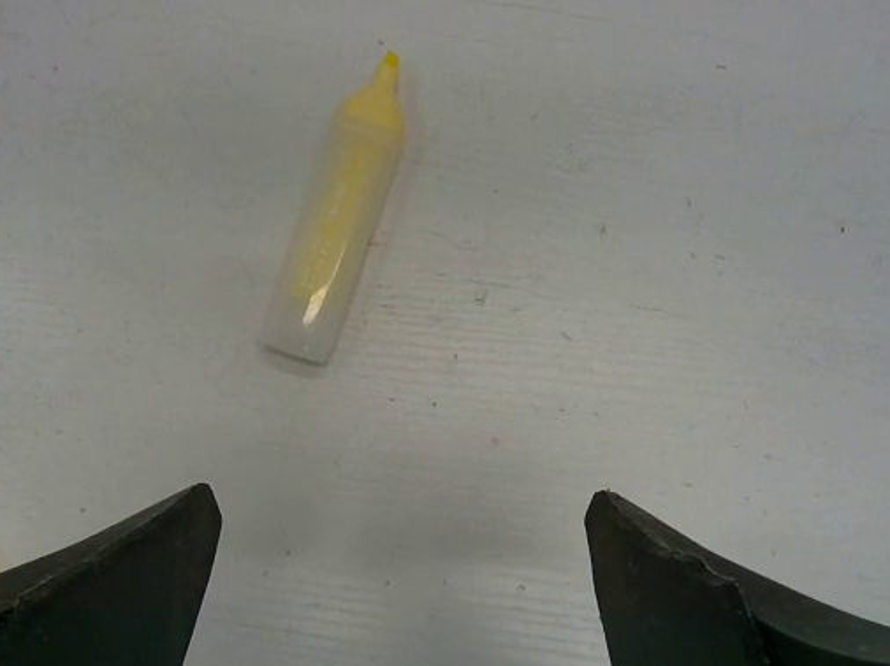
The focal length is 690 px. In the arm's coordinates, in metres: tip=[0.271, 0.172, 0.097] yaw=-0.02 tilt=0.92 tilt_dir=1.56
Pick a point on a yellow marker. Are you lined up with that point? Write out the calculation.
Yellow marker: at (336, 224)
Going straight down, the gripper lands at: (413, 489)
Gap right in the image: about -0.026 m
Gap up in the image: about 0.085 m
Image right, in the arm's axes = (cos(yaw), sin(yaw)) = (cos(-0.02), sin(-0.02)) = (1.000, -0.020)
Image up, in the arm's axes = (-sin(yaw), cos(yaw)) = (0.020, 1.000)
Move = gap right * image right + gap up * image up = -0.026 * (1.000, -0.020) + 0.085 * (0.020, 1.000) = (-0.024, 0.086) m
Goal = tip + move = (0.271, 0.172) + (-0.024, 0.086) = (0.247, 0.258) m
Distance to move = sqrt((-0.024)^2 + 0.086^2) = 0.089 m
Lined up (within 0.02 m)? 0.089 >= 0.02, so no
